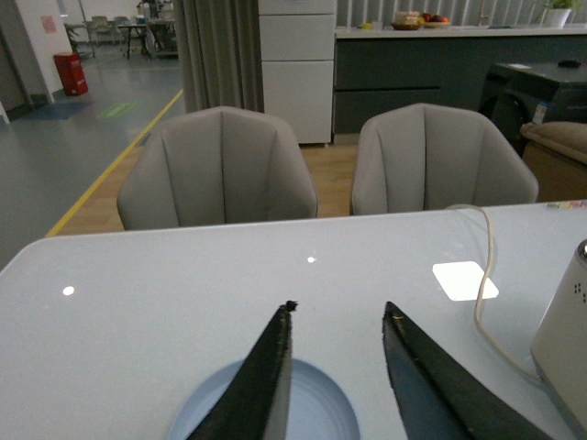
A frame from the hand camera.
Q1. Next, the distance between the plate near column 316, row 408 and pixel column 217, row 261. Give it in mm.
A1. 332 millimeters

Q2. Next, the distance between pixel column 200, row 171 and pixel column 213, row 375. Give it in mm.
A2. 609 millimeters

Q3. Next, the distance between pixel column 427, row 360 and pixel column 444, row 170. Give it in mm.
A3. 970 millimeters

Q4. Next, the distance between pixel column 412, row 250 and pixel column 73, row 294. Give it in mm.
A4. 590 millimeters

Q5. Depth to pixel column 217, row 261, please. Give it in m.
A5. 0.664 meters

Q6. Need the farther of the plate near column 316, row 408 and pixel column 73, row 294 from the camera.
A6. pixel column 73, row 294

